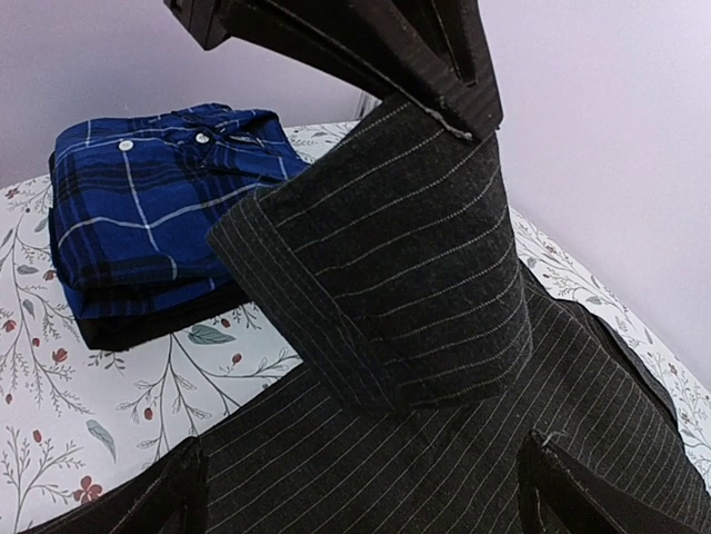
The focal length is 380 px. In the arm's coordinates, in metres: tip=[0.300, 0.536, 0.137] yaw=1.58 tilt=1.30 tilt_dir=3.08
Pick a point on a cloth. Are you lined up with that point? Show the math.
Cloth: pixel (141, 186)
Where the gripper would land if it went straight down: (307, 526)
Gap right in the picture ≈ -0.152 m
Gap up in the picture ≈ 0.193 m
Picture right, in the arm's axes = (cos(yaw), sin(yaw)) = (cos(1.58), sin(1.58)) = (-0.009, 1.000)
Picture up, in the arm's axes = (-sin(yaw), cos(yaw)) = (-1.000, -0.009)
Move = gap right × picture right + gap up × picture up = -0.152 × (-0.009, 1.000) + 0.193 × (-1.000, -0.009) = (-0.192, -0.154) m
New position = tip + move = (0.300, 0.536) + (-0.192, -0.154) = (0.108, 0.382) m
Length of the move = √((-0.192)² + (-0.154)²) = 0.246 m
Lined up (within 0.02 m)? 0.246 ≥ 0.02, so no
